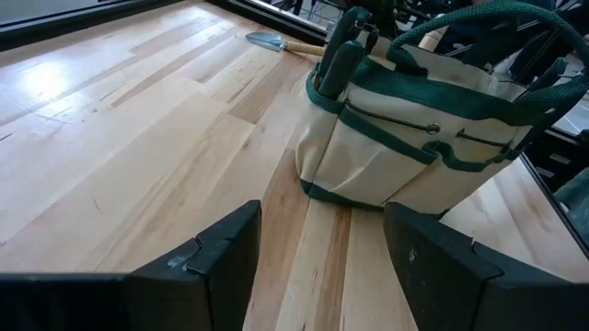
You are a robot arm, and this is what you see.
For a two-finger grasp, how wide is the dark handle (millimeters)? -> 16 millimeters or so.
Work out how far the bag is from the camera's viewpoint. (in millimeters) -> Around 234 millimeters.
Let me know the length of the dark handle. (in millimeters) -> Roughly 45 millimeters at its longest.
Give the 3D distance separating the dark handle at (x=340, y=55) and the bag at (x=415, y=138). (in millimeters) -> It comes to 87 millimeters.
